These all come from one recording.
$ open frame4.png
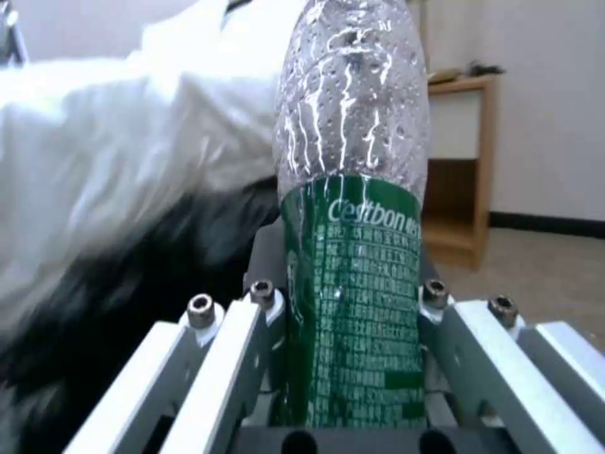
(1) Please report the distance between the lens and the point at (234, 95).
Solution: about 25.4 inches
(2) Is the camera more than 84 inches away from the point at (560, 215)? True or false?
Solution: false
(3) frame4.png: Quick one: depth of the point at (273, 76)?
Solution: about 29.3 inches
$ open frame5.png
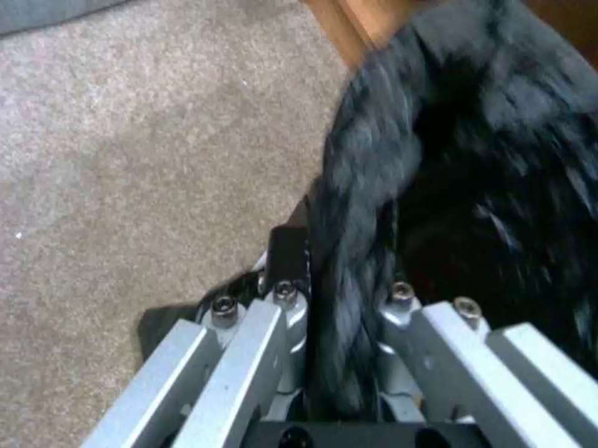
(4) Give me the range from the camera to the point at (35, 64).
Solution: about 12.8 inches
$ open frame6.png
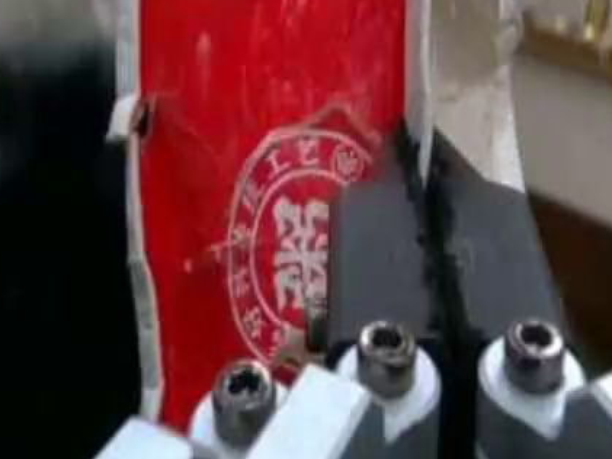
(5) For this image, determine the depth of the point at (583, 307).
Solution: about 43.1 inches
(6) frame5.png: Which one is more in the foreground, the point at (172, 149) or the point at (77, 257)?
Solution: the point at (77, 257)
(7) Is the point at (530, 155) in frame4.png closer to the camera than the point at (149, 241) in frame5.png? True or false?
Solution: false
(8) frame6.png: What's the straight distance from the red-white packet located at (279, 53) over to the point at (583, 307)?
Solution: about 41.0 inches
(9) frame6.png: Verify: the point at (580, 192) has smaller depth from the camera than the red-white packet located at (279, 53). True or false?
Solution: false
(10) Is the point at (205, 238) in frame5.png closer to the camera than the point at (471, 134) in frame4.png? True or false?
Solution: true
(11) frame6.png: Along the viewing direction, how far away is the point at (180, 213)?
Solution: about 6.5 inches
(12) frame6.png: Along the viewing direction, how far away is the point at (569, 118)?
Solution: about 38.9 inches
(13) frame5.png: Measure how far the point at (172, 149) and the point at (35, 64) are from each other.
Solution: about 6.1 inches
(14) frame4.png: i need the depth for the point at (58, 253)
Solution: about 16.3 inches
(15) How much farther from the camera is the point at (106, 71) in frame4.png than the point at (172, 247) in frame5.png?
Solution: 5.1 inches
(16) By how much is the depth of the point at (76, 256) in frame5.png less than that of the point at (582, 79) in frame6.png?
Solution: 27.0 inches
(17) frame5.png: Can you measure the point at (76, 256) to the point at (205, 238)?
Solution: about 4.8 inches
